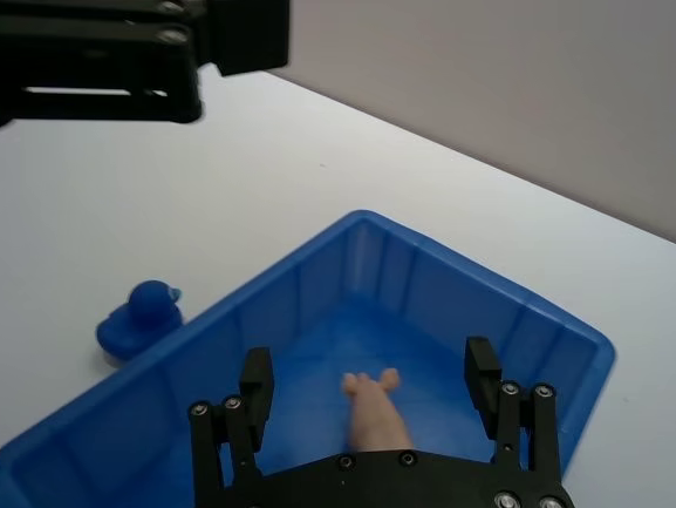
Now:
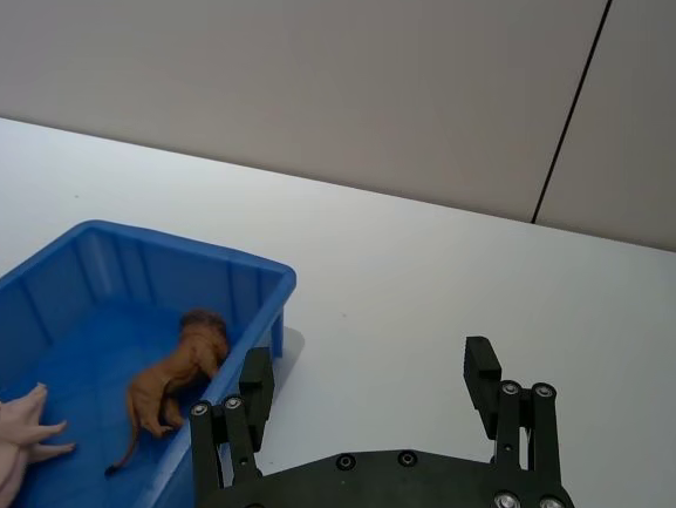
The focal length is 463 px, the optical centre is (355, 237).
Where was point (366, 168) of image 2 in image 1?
[650, 202]
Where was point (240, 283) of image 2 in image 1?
[528, 332]
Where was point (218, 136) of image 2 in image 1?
[472, 127]
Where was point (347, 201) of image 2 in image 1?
[619, 238]
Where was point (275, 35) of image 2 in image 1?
[591, 22]
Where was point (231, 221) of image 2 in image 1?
[481, 231]
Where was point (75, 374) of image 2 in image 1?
[319, 379]
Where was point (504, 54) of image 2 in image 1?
out of view
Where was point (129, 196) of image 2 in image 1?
[373, 176]
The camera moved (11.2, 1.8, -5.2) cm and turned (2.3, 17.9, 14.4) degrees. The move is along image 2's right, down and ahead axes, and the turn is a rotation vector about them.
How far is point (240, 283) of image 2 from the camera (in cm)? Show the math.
In image 1: (528, 332)
Lens distortion: small
Without the rotation = (528, 332) rotated by (-2.3, -17.9, -14.4) degrees = (397, 318)
Disparity in x = 397 - 240 = 157 px
Pixels from centre = 397 - 355 = 42 px
Depth = (focal length * move right - pixels from centre * move ahead) / disparity = (463 * 11.2 - 42 * (-5.2)) / 157 = (5185.6 - (-218.4)) / 157 = 5404 / 157 = 34.4 cm
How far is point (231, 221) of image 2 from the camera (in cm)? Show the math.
In image 1: (481, 231)
Lens distortion: small
Without the rotation = (481, 231) rotated by (-2.3, -17.9, -14.4) degrees = (332, 237)
Disparity in x = 332 - 231 = 101 px
Pixels from centre = 332 - 355 = -23 px
Depth = (focal length * move right - pixels from centre * move ahead) / disparity = (463 * 11.2 - (-23) * (-5.2)) / 101 = (5185.6 - 119.6) / 101 = 5066 / 101 = 50.2 cm
